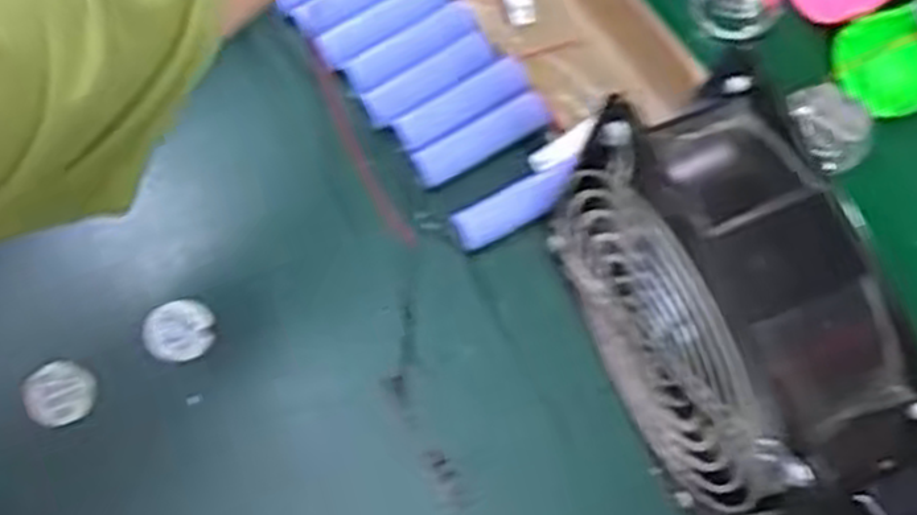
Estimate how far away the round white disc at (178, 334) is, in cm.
46.4
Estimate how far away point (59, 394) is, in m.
0.452
